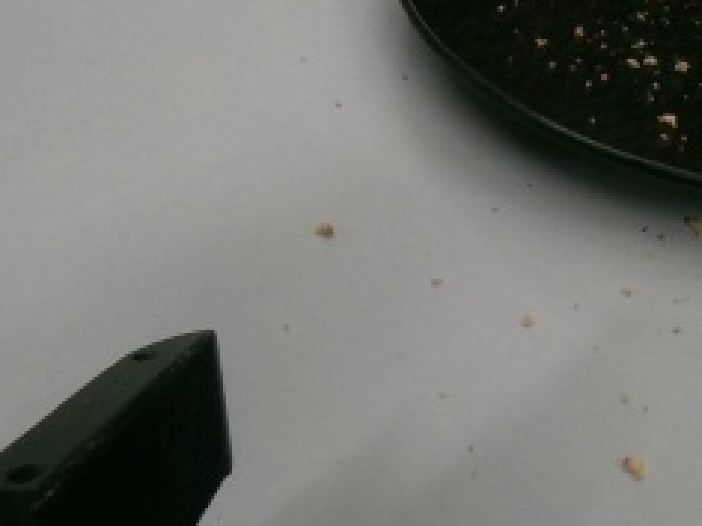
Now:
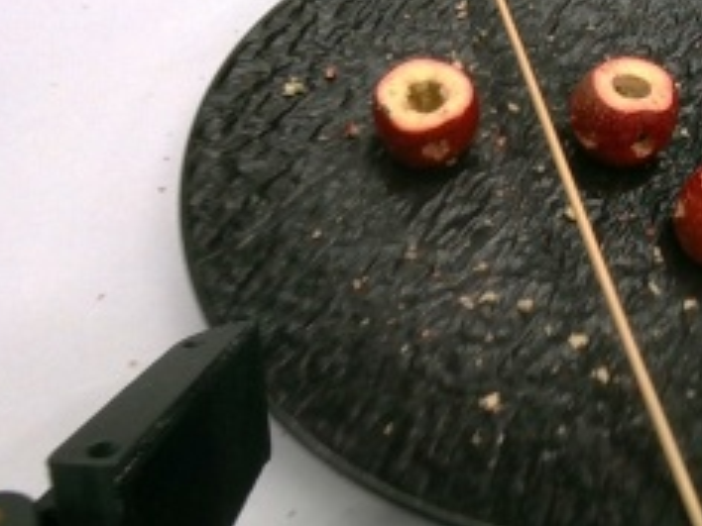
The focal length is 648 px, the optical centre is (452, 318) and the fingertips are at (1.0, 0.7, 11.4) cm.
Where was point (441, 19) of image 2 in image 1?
out of view
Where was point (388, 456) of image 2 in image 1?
[597, 132]
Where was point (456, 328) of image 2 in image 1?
[628, 78]
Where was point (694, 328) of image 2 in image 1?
out of view
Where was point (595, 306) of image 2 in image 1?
out of view
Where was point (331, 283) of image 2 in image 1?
[520, 37]
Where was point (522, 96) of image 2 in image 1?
out of view
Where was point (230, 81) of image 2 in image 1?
out of view
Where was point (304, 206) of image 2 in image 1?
out of view
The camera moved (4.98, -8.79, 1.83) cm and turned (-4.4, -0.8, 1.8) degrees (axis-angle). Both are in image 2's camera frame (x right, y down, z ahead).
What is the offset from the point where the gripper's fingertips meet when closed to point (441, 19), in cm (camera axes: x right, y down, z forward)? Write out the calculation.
Match in image 1: out of view, so can't triangulate
Depth by eye ≈ 21.0 cm
Right of the camera = (x − centre x) × depth ÷ focal length = (441 − 452) × 21.0 ÷ 648 = -0.4 cm
Down from the camera = (y − centre y) × depth ÷ focal length = (19 − 318) × 21.0 ÷ 648 = -9.7 cm
From the fingertips = (right, down, depth) − fingertips = (-0.4, -9.7, 21.0) − (1.0, 0.7, 11.4) = (-1.4, -10.4, 9.6) cm
Between the fingers? no
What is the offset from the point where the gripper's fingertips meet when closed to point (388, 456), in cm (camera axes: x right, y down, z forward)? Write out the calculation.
Match in image 1: (597, 132)
Lens distortion: small
Without the rotation = (597, 132) rotated by (4.4, 0.8, -1.8) degrees = (604, 71)
Disparity in y = 71 − 456 = -385 px
Pixels from centre = 71 − 318 = -247 px
Depth = (focal length × move down − pixels from centre × move ahead) ÷ disparity = (648 × (-8.79) − (-247) × 1.83) ÷ (-385) = (-5695.92 − (-452.01)) ÷ (-385) = -5243.91 ÷ (-385) = 13.6 cm
Right of the camera = (x − centre x) × depth ÷ focal length = (388 − 452) × 13.6 ÷ 648 = -1.3 cm
Down from the camera = (y − centre y) × depth ÷ focal length = (456 − 318) × 13.6 ÷ 648 = 2.9 cm
From the fingertips = (right, down, depth) − fingertips = (-1.3, 2.9, 13.6) − (1.0, 0.7, 11.4) = (-2.3, 2.2, 2.2) cm
Between the fingers? no
